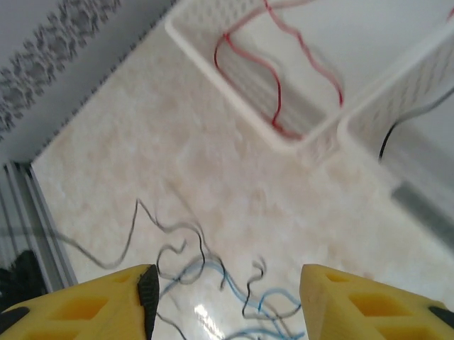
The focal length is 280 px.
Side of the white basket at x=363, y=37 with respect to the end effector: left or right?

Right

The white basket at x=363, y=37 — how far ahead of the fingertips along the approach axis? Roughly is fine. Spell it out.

Twenty-eight centimetres

